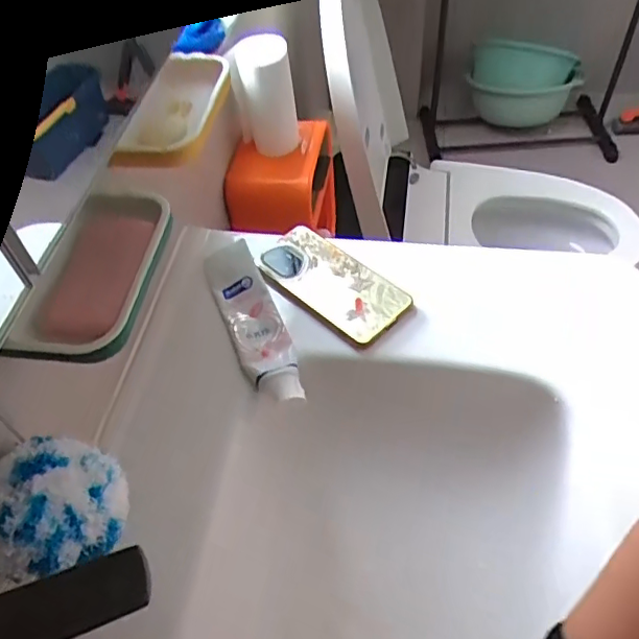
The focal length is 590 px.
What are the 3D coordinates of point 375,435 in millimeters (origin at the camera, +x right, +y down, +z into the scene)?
(50, 104, 526)

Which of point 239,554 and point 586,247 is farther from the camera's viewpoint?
point 586,247

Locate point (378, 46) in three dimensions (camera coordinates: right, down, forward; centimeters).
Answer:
(11.0, -51.0, 110.1)

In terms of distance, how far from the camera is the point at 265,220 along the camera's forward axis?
79.4 cm

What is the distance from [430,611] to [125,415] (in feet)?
1.051

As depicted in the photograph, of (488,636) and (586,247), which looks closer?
(488,636)

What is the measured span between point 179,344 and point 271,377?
0.334 feet

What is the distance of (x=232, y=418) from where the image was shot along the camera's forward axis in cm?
53.4

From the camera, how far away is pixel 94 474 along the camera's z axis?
1.202ft

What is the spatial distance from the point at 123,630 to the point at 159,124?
415mm

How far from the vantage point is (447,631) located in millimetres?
496

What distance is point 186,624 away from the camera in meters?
0.496

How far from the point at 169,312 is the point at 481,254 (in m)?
0.329

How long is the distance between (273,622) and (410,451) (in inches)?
7.40

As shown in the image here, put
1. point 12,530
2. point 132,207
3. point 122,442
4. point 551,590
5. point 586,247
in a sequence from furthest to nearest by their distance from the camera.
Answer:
point 586,247, point 122,442, point 551,590, point 132,207, point 12,530

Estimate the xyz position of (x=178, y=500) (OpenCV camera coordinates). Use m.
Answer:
(-0.126, 0.162, 0.526)

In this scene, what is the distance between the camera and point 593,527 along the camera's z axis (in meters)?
0.489

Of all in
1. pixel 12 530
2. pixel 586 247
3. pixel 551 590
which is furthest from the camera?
pixel 586 247

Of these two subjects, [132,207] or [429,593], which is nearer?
[132,207]

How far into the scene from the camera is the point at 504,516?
50.5cm

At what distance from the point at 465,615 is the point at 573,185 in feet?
3.207

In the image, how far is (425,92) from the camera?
1879 millimetres

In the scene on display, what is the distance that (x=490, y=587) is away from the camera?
0.498 metres
